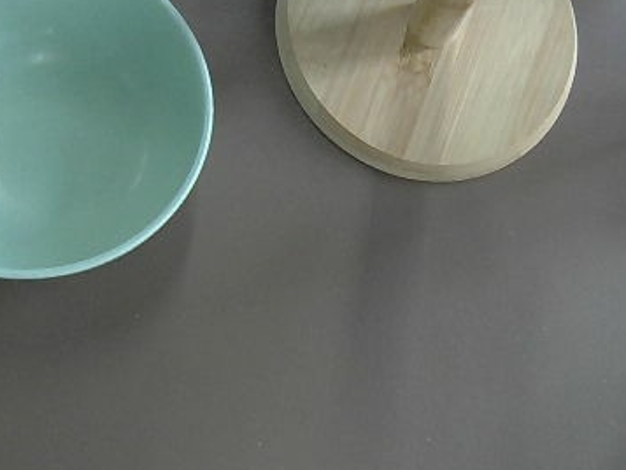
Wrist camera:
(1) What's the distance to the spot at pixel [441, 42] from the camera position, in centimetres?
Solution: 38.7 cm.
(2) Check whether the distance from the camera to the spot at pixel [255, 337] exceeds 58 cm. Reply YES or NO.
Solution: NO.
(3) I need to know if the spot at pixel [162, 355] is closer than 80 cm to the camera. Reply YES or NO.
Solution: YES.
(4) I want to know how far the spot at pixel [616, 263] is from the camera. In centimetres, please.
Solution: 39.0 cm.
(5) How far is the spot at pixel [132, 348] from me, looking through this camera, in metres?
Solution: 0.355 m.
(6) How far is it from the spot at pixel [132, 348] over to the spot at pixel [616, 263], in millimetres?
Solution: 233 mm.
